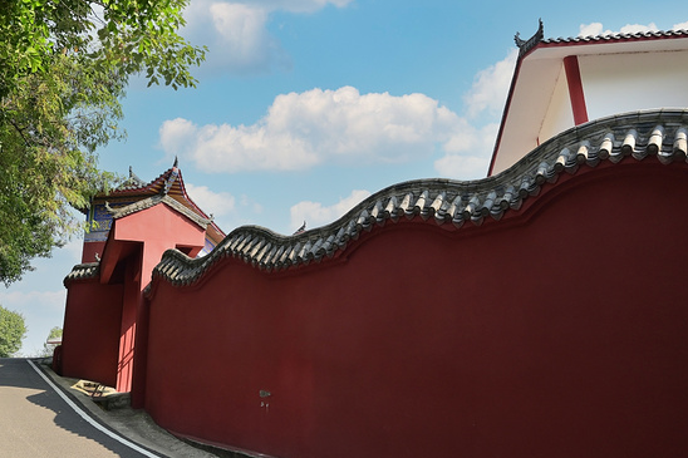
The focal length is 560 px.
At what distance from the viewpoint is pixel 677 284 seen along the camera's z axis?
4.29 m

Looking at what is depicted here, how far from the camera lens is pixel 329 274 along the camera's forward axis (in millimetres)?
6603

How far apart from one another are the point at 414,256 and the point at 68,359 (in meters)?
13.4

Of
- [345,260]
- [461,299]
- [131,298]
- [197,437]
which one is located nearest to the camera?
[461,299]

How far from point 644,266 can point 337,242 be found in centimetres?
309

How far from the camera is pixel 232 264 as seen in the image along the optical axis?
8320 millimetres

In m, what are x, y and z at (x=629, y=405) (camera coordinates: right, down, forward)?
(2.11, 1.31, 4.34)

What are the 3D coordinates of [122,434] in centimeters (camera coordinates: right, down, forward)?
(-361, 335, 904)

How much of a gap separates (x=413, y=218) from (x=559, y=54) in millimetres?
5652

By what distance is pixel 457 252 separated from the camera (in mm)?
5415

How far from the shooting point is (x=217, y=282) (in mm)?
8644

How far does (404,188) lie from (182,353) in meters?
5.35

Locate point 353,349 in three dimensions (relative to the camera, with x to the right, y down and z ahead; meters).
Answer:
(0.09, 1.31, 6.15)

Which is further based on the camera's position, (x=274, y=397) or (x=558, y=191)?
(x=274, y=397)

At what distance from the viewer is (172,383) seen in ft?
31.1

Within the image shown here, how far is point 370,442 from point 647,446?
253cm

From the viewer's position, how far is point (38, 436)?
28.3 feet

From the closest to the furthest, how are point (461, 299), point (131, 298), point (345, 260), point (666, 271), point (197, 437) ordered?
point (666, 271)
point (461, 299)
point (345, 260)
point (197, 437)
point (131, 298)

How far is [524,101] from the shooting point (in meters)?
11.4

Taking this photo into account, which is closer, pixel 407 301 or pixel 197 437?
pixel 407 301

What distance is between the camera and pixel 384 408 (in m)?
5.73

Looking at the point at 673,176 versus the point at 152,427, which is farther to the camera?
the point at 152,427

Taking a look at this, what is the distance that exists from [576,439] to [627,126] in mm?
2498
